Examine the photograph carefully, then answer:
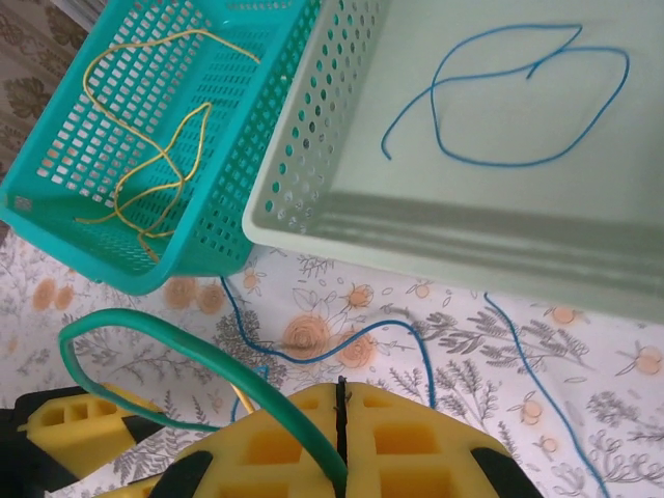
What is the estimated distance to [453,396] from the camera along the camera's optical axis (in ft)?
0.850

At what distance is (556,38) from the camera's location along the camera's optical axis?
0.306 meters

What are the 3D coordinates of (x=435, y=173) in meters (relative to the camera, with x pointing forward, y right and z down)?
(0.313, 0.077, -0.058)

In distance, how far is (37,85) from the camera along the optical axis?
0.634 m

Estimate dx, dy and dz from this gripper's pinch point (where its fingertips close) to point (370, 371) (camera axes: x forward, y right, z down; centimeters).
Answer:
(19.3, 2.4, 5.2)

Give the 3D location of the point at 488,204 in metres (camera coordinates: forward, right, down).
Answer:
(0.288, 0.109, -0.031)

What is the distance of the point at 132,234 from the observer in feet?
1.361

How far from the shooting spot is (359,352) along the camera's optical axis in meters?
0.294

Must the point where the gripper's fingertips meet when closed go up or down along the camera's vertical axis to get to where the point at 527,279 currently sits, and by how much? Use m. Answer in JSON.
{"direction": "up", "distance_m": 0.021}

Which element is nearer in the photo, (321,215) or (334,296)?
(334,296)

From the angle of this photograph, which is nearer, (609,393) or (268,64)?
(609,393)

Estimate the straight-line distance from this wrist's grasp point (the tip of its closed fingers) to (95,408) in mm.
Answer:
183

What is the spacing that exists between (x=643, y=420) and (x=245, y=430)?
9.53 inches

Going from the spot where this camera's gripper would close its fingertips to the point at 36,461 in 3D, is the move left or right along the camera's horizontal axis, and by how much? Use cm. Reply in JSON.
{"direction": "left", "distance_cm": 15.3}

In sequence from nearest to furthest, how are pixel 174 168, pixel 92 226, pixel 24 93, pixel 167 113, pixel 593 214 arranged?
pixel 593 214 → pixel 92 226 → pixel 174 168 → pixel 167 113 → pixel 24 93

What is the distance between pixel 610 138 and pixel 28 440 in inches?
14.87

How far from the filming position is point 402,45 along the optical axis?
367 millimetres

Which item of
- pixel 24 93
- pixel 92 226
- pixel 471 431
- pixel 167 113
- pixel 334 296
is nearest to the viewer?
pixel 471 431

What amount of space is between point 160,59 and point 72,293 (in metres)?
0.282

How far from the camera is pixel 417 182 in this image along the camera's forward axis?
317mm

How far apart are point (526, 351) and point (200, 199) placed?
22.7cm

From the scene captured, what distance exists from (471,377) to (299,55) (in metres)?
0.257

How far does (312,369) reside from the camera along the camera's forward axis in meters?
0.305

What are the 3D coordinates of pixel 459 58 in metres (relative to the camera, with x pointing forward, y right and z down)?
(0.337, 0.104, -0.159)

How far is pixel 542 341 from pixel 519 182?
11.0 cm

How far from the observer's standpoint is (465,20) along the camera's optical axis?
1.139 ft

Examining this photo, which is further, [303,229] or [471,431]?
[303,229]
